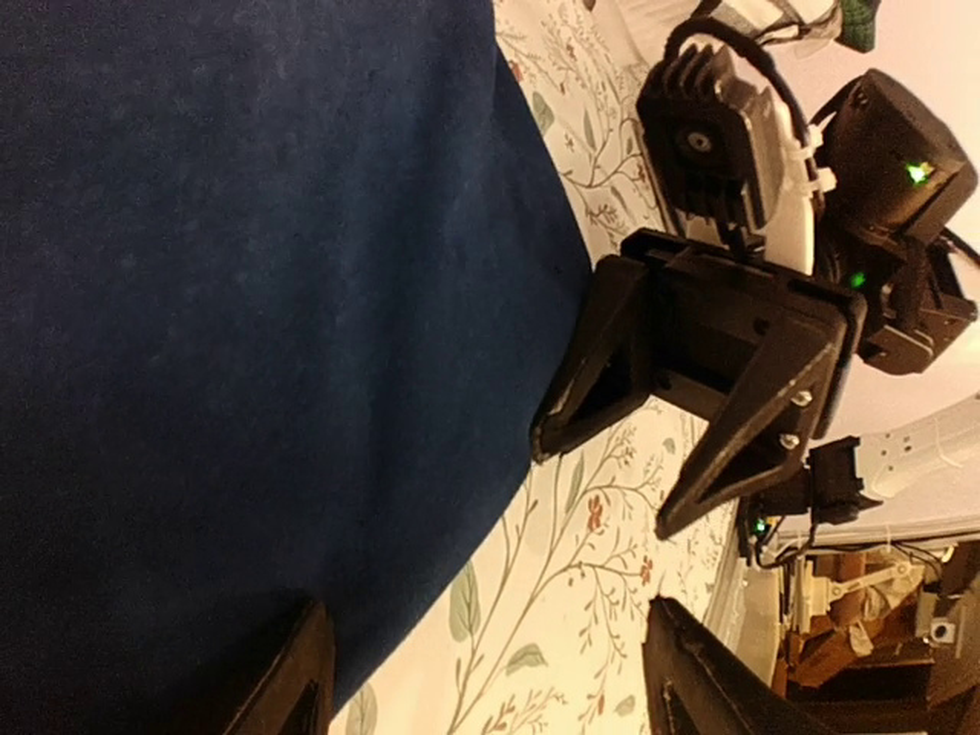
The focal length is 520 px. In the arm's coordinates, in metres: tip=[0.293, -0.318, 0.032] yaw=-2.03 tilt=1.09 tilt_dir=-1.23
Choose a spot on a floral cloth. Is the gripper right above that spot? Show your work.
Floral cloth: at (529, 646)
Spot straight below the gripper: (390, 604)
Gap right in the picture ≈ 0.069 m
Gap up in the picture ≈ -0.028 m
Picture right, in the arm's axes = (cos(yaw), sin(yaw)) = (cos(-2.03), sin(-2.03)) = (-0.443, -0.896)
Picture up, in the arm's axes = (-sin(yaw), cos(yaw)) = (0.896, -0.443)
Move = gap right · picture right + gap up · picture up = 0.069 · (-0.443, -0.896) + (-0.028) · (0.896, -0.443) = (-0.056, -0.049) m
New position = tip + move = (0.293, -0.318) + (-0.056, -0.049) = (0.237, -0.367) m
Length of the move = √((-0.056)² + (-0.049)²) = 0.074 m
Lined up (within 0.02 m)? 0.074 ≥ 0.02, so no
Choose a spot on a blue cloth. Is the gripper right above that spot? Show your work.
Blue cloth: at (294, 267)
Spot straight below the gripper: (390, 604)
Gap right in the picture ≈ -0.033 m
Gap up in the picture ≈ 0.069 m
Picture right, in the arm's axes = (cos(yaw), sin(yaw)) = (cos(-2.03), sin(-2.03)) = (-0.443, -0.896)
Picture up, in the arm's axes = (-sin(yaw), cos(yaw)) = (0.896, -0.443)
Move = gap right · picture right + gap up · picture up = -0.033 · (-0.443, -0.896) + 0.069 · (0.896, -0.443) = (0.076, -0.001) m
New position = tip + move = (0.293, -0.318) + (0.076, -0.001) = (0.369, -0.319) m
Length of the move = √(0.076² + (-0.001)²) = 0.076 m
Lined up (within 0.02 m)? 0.076 ≥ 0.02, so no
